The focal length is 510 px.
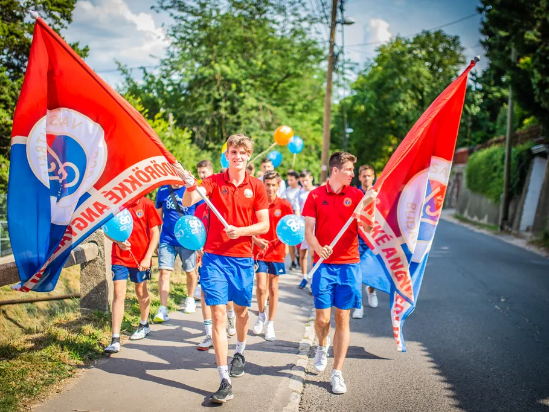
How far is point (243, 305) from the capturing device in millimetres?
4649

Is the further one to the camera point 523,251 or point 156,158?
point 523,251

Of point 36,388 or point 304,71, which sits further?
point 304,71

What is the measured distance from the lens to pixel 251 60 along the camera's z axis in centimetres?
2296

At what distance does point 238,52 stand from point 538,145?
14350 mm

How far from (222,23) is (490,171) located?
18.4 meters

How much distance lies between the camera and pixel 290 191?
1040 cm

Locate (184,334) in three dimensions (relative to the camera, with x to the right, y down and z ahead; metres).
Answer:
(-1.08, 1.55, 6.08)

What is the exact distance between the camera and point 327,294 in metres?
4.72

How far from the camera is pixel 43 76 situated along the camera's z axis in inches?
165

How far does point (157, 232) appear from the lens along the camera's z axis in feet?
18.5

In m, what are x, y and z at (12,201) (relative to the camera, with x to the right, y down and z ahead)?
(-2.13, -0.04, 4.09)

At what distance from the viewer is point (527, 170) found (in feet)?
85.0

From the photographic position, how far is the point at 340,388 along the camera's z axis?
183 inches

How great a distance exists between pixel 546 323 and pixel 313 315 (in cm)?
335

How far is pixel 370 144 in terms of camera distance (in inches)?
1688

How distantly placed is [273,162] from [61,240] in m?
9.86

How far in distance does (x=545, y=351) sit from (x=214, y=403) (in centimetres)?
416

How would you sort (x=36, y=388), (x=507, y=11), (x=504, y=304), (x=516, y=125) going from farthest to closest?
(x=516, y=125)
(x=507, y=11)
(x=504, y=304)
(x=36, y=388)

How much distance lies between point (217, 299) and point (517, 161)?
2565cm

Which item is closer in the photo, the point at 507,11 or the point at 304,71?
the point at 507,11

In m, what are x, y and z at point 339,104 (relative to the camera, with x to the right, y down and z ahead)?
(5.43, -8.47, 42.43)

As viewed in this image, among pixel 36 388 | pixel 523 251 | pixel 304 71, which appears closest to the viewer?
pixel 36 388
